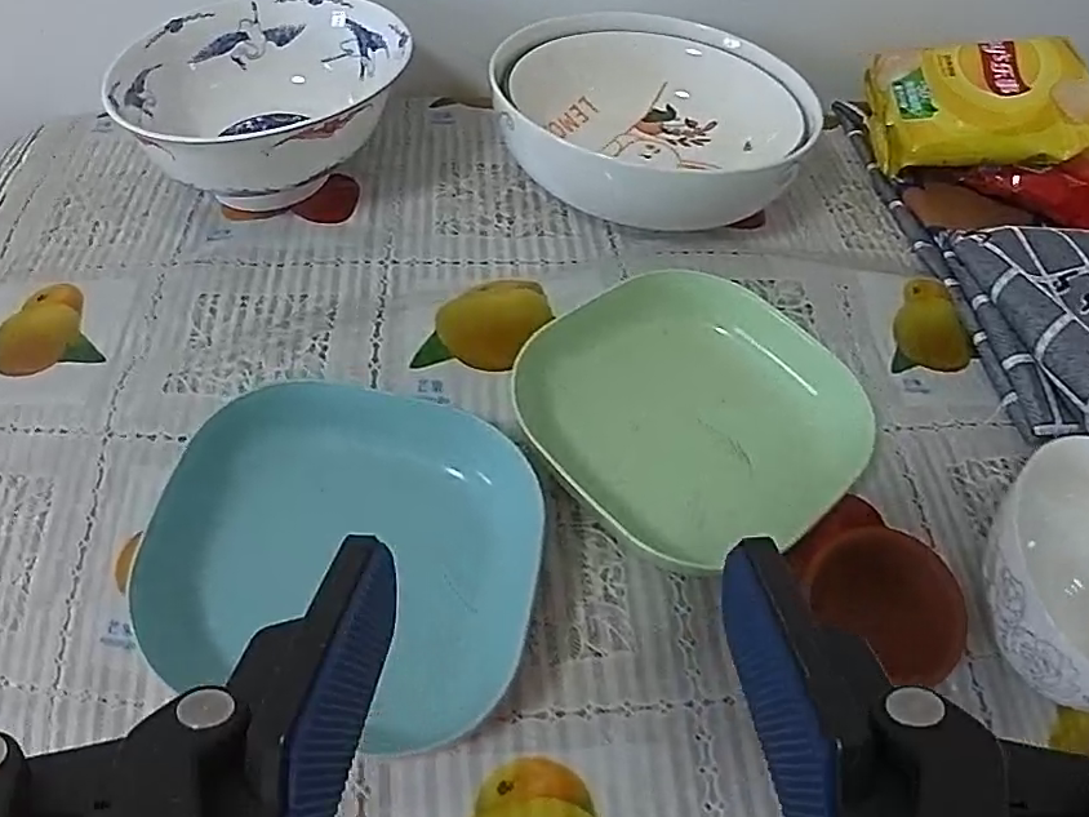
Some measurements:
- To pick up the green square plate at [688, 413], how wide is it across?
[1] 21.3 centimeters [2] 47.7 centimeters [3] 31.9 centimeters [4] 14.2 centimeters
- 4
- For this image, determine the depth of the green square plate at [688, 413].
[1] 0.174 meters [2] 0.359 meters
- 2
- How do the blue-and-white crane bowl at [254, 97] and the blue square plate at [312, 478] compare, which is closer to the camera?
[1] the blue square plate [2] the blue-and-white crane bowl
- 1
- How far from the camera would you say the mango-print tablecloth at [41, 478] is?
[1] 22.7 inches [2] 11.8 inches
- 2
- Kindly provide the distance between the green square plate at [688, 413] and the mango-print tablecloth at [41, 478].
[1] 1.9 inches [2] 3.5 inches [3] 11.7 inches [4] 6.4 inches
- 3
